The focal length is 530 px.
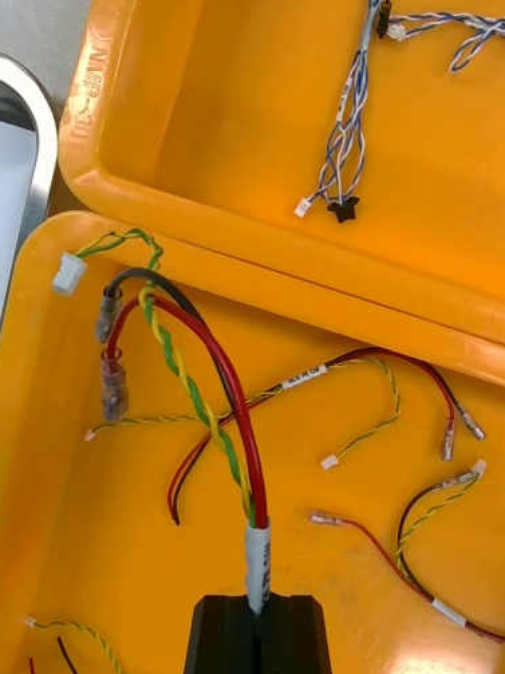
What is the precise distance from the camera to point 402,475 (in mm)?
274

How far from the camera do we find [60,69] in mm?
260

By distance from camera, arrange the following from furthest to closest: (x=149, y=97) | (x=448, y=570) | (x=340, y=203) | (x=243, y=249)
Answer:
(x=448, y=570) > (x=340, y=203) > (x=149, y=97) > (x=243, y=249)

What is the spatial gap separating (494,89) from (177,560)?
0.289 m

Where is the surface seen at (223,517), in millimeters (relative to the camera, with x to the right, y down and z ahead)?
(-16, 98, 284)

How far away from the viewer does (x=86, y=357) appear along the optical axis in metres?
0.264

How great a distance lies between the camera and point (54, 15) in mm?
257

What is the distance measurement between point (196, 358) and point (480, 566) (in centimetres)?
19.0

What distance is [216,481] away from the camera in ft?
0.925

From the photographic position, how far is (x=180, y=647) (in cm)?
29.7

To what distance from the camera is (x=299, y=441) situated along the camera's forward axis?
276 mm

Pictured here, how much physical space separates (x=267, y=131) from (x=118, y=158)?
78 millimetres

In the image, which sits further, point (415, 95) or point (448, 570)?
point (448, 570)

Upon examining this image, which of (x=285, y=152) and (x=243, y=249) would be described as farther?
(x=285, y=152)

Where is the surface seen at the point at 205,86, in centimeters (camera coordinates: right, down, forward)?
(-2.2, -12.0, 25.6)

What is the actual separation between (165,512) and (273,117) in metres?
0.211

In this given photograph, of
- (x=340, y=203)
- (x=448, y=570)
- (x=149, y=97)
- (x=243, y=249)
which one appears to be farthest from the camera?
(x=448, y=570)

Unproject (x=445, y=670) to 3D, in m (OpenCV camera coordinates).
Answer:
(0.109, 0.189, 0.289)

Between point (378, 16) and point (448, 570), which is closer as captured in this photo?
point (378, 16)

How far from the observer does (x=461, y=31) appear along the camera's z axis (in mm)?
243

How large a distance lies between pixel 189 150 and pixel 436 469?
8.06 inches

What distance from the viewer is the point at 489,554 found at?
277 mm

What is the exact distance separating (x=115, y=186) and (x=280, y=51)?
0.113m
